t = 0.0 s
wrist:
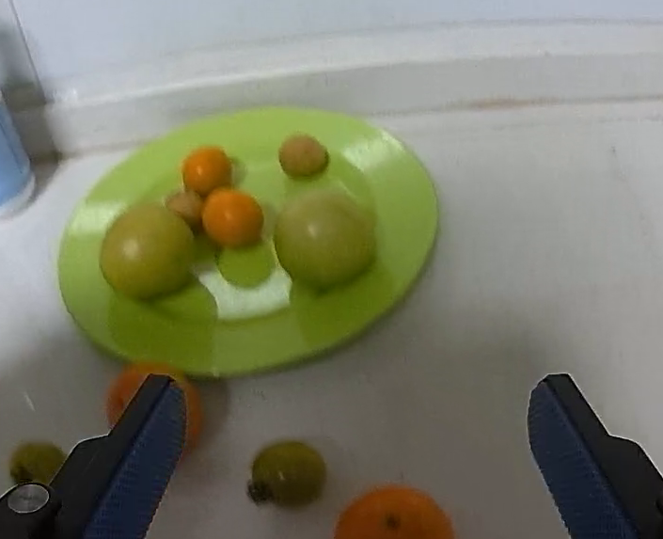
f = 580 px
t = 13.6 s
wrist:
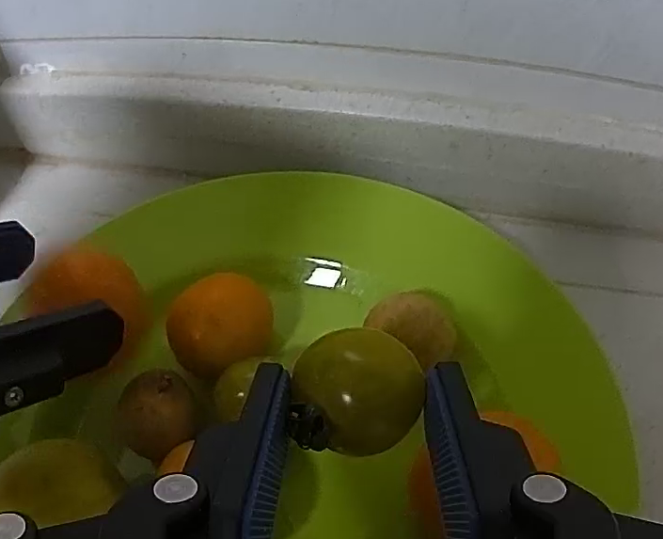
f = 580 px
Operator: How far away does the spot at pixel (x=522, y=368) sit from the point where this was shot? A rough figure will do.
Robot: 0.17 m
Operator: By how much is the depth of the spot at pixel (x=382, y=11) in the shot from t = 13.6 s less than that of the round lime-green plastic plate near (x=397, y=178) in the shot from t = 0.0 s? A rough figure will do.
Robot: 0.16 m
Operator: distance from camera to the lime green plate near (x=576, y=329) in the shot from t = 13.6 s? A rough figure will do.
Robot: 0.17 m
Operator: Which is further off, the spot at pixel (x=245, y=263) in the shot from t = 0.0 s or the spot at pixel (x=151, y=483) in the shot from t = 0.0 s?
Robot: The spot at pixel (x=245, y=263) in the shot from t = 0.0 s
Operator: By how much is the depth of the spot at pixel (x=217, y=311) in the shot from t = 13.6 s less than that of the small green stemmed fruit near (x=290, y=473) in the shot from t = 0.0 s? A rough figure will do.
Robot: 0.04 m
